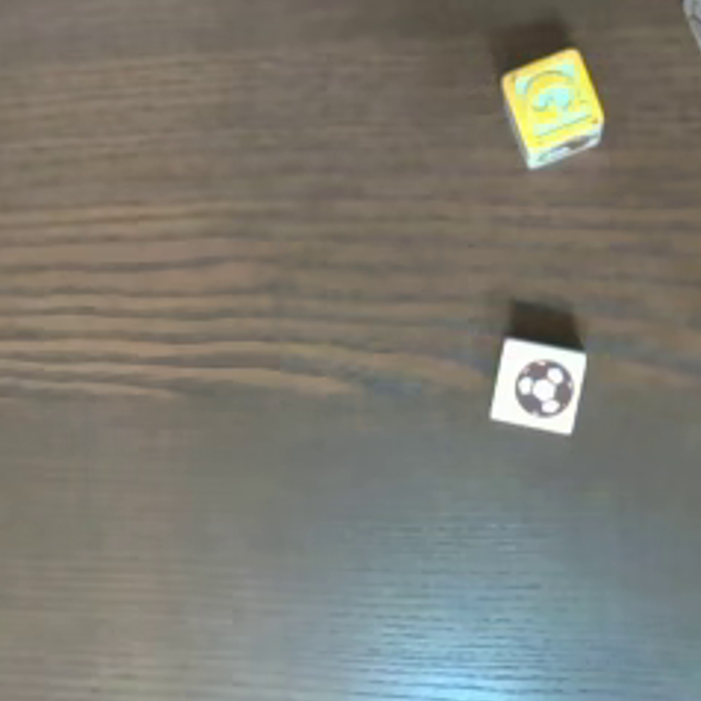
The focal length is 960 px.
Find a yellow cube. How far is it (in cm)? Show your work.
Location: (555, 110)
Edges: (513, 123), (593, 93)
Span in the image = sqrt((593 - 513)^2 + (123 - 93)^2) = 85 px
Physical span ≈ 3.1 cm
Depth = focal length * physical span / span in the image = 960 * 3.1 / 85 = 35.0 cm
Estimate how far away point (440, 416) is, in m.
0.387
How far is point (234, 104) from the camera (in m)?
0.397
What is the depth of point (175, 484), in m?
0.400
